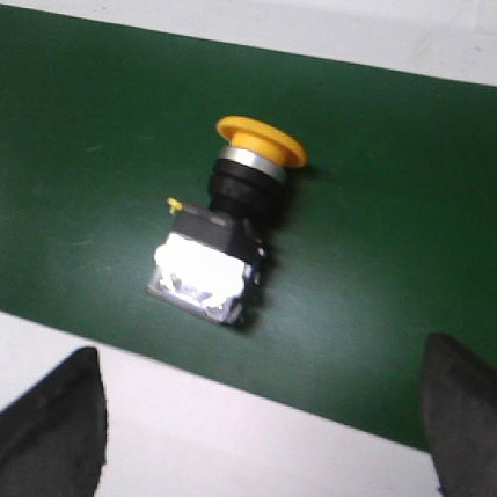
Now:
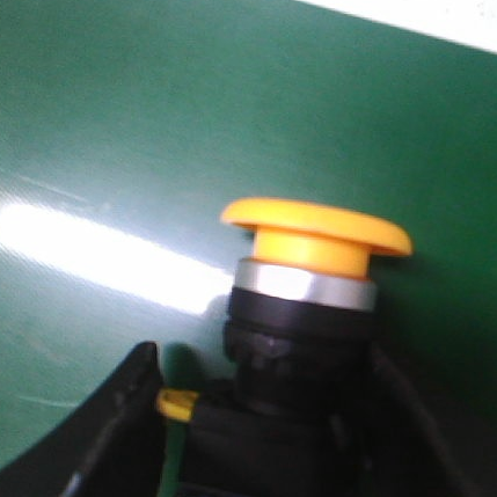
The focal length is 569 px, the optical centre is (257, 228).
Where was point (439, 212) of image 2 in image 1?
[430, 170]
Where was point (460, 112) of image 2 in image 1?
[439, 115]
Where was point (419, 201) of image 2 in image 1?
[418, 165]
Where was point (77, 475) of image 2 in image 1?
on the gripper
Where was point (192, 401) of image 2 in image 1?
on the gripper
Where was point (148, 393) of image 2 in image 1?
on the gripper
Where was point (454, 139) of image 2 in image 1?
[436, 130]
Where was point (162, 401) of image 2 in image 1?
on the gripper
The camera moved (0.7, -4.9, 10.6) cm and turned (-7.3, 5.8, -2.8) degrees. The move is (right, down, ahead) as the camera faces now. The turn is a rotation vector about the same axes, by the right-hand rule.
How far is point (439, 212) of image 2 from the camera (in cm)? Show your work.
Same point in image 1: (430, 170)
Lens distortion: small
Without the rotation = (430, 170) rotated by (7.3, -5.8, 2.8) degrees = (376, 105)
Parallax in y = 105 - 212 = -107 px
Pixels from centre = 105 - 228 = -123 px
Depth = (focal length * move down - pixels from centre * move ahead) / parallax = (569 * (-4.9) - (-123) * 10.6) / (-107) = (-2788.1 - (-1303.8)) / (-107) = -1484.3 / (-107) = 13.9 cm
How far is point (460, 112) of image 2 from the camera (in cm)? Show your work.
Same point in image 1: (439, 115)
Lens distortion: small
Without the rotation = (439, 115) rotated by (7.3, -5.8, 2.8) degrees = (389, 49)
Parallax in x = 389 - 460 = -71 px
Pixels from centre = 389 - 257 = 132 px
Depth = (focal length * move right - pixels from centre * move ahead) / parallax = (569 * 0.7 - 132 * 10.6) / (-71) = (398.3 - 1399.2) / (-71) = -1000.9 / (-71) = 14.1 cm
